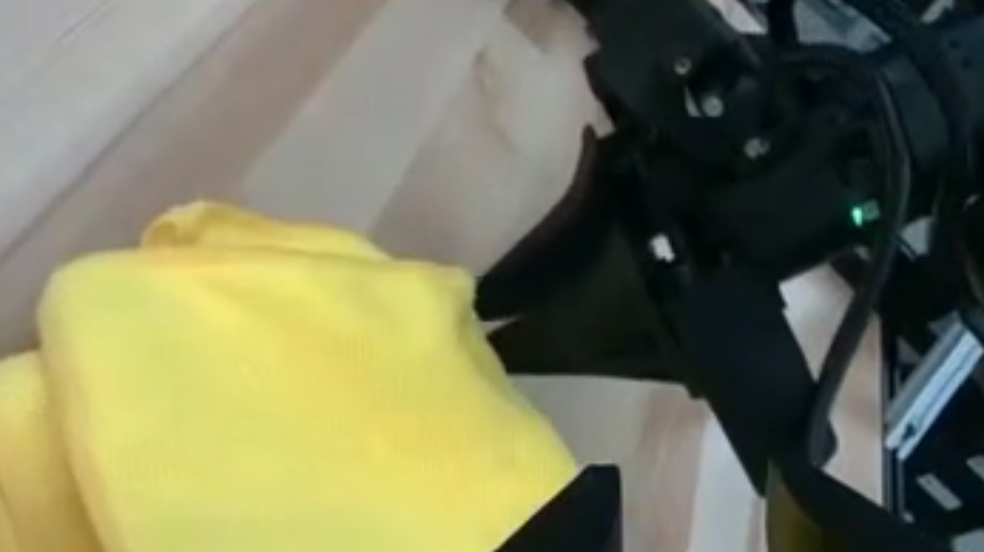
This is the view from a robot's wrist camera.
Q: How far laterally do the gripper fingers have to travel to be aligned with the yellow towel seen at column 228, row 476 (cm)? No need to be exact.
A: left: 10
Q: If I'm looking through this camera, how far away is the yellow towel seen at column 228, row 476 (cm)? No need to be exact.
A: 22
